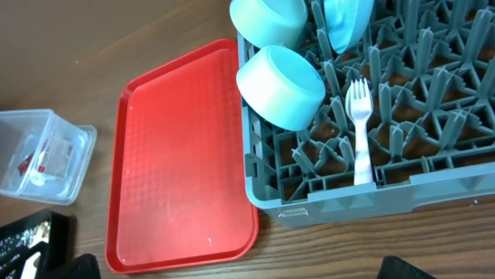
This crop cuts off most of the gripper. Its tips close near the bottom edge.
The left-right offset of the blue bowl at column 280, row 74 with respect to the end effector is 4 cm to the right.
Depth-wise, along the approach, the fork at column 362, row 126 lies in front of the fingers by 27 cm.
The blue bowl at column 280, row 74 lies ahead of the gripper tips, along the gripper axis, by 27 cm.
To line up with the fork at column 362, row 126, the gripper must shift right.
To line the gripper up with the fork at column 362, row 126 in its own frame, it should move 15 cm to the right and 4 cm down.
